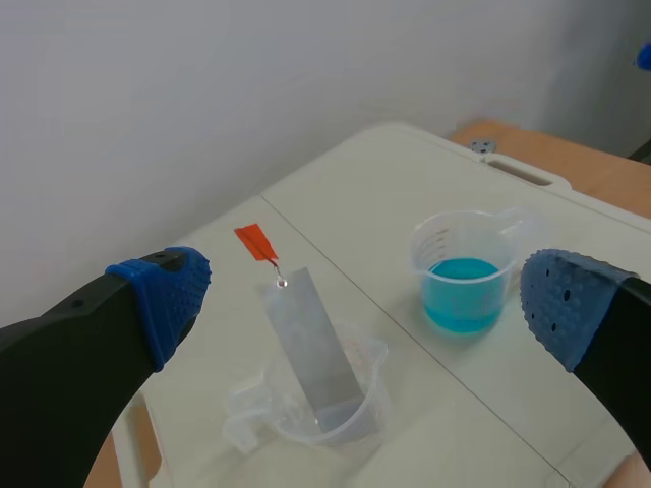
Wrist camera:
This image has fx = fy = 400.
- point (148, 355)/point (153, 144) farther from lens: Point (153, 144)
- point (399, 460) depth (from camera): 314 mm
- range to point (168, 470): 350 mm
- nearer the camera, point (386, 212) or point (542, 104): Point (386, 212)
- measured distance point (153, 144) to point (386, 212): 416 mm
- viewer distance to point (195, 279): 105 mm
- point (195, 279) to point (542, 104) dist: 1380 mm
